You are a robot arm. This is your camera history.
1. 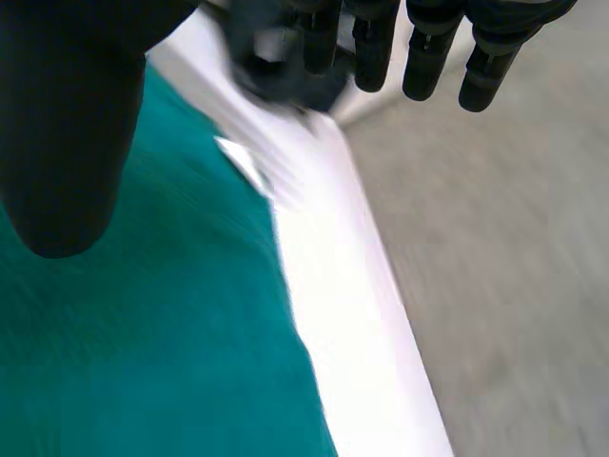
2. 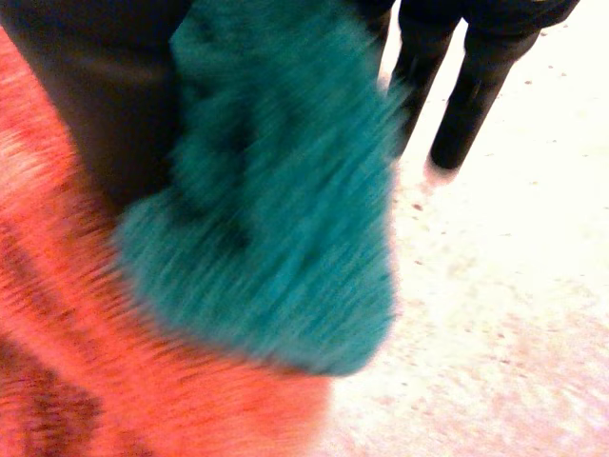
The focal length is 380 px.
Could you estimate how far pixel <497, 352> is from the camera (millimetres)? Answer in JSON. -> {"estimate_mm": 548}
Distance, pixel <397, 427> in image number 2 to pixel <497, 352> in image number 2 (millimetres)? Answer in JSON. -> {"estimate_mm": 184}
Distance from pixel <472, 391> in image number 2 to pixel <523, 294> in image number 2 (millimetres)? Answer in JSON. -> {"estimate_mm": 162}
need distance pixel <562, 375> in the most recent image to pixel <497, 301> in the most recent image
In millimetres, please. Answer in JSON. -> {"estimate_mm": 149}
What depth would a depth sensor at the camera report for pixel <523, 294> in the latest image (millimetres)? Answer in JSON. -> {"estimate_mm": 546}
